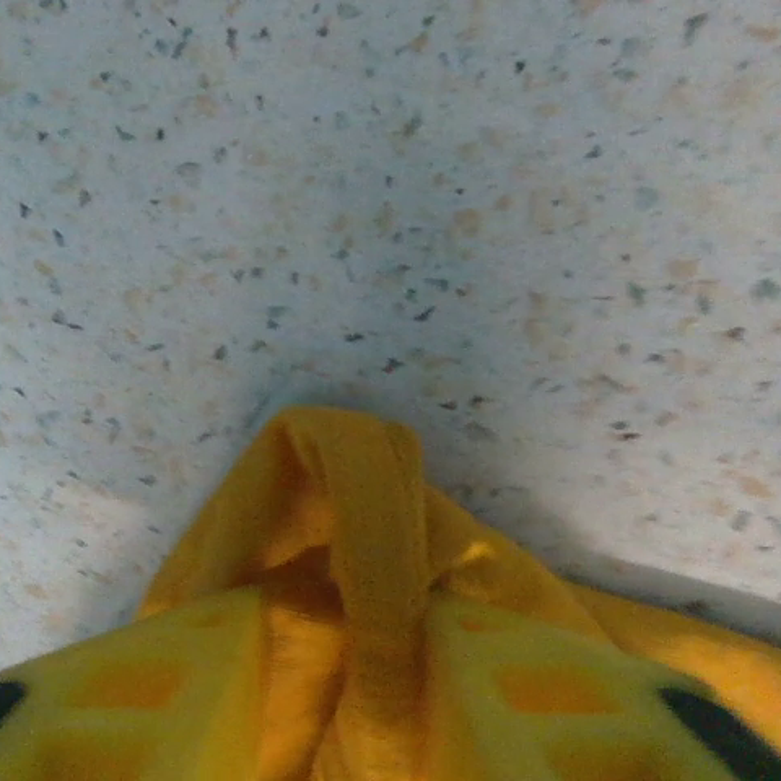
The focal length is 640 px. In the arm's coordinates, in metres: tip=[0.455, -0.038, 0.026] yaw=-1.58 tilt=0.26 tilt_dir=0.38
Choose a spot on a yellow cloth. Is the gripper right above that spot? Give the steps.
Yellow cloth: at (324, 516)
Where the gripper would land: (338, 622)
Gap right in the image ≈ -0.002 m
Gap up in the image ≈ 0.016 m
Image right, in the arm's axes = (cos(yaw), sin(yaw)) = (cos(-1.58), sin(-1.58)) = (-0.009, -1.000)
Image up, in the arm's axes = (-sin(yaw), cos(yaw)) = (1.000, -0.009)
Move = gap right * image right + gap up * image up = -0.002 * (-0.009, -1.000) + 0.016 * (1.000, -0.009) = (0.016, 0.002) m
Target = tip + move = (0.455, -0.038) + (0.016, 0.002) = (0.471, -0.036) m
Length of the move = sqrt(0.016^2 + 0.002^2) = 0.016 m
Lined up (within 0.02 m)? 0.016 < 0.02, so yes
